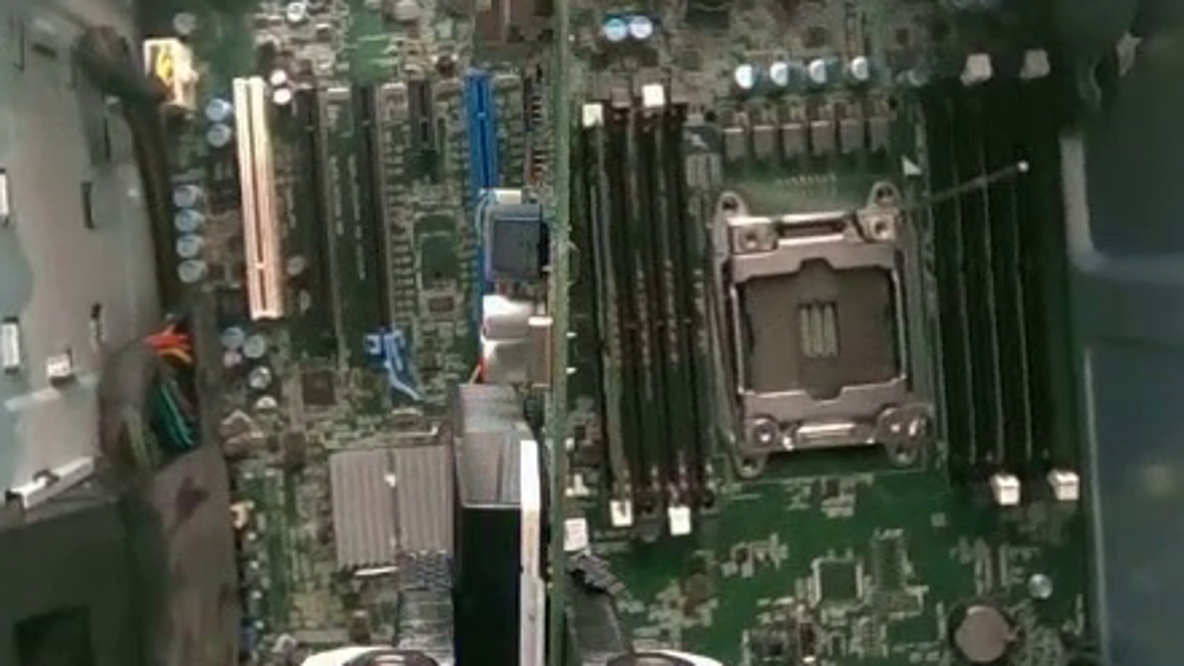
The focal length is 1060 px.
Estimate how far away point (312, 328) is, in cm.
38.7
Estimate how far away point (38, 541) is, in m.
0.25
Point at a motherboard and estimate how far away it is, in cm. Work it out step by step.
Location: (817, 436)
Edge pixels: (211, 325), (1061, 278)
Span in the image = sqrt((1061 - 211)^2 + (325 - 278)^2) = 851 px
Actual span ≈ 30.8 cm
Depth = focal length * actual span / span in the image = 1060 * 30.8 / 851 = 38.4 cm
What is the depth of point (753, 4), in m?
0.38
